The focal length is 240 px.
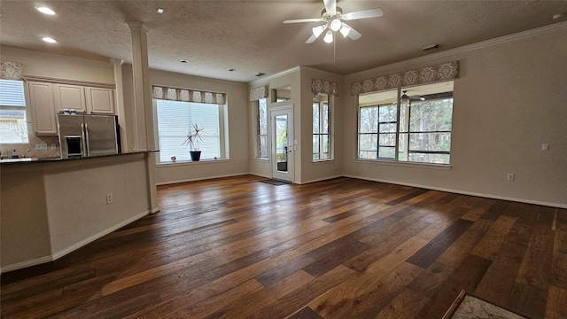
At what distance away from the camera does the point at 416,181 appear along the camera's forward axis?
5570mm

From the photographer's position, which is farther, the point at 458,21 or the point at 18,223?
the point at 458,21

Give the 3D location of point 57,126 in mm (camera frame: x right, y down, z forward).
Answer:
(-4600, -675, 4852)

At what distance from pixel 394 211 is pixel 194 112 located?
226 inches

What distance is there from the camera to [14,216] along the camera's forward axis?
7.40 ft

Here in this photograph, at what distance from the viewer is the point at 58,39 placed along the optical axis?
4.11 metres

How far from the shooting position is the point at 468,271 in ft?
7.07

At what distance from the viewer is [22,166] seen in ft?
7.38

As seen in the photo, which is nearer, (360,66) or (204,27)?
(204,27)

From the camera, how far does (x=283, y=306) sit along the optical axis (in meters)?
1.73

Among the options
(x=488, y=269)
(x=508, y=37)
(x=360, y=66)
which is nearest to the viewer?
(x=488, y=269)

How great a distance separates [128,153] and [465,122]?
237 inches

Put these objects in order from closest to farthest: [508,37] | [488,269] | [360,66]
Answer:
[488,269] < [508,37] < [360,66]

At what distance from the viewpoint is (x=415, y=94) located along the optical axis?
565 cm

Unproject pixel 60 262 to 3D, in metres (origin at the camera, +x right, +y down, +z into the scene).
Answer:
(-2.23, 1.03, 2.38)

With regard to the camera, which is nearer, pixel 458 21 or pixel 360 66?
pixel 458 21

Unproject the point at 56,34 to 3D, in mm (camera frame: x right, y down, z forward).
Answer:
(-3698, -2040, 3885)

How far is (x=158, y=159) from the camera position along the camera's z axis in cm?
623

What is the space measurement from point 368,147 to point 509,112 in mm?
2945

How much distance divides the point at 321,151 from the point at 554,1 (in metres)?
4.71

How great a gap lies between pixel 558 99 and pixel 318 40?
13.1 ft

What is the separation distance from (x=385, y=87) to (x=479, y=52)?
1.84 meters

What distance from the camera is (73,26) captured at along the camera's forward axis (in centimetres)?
360
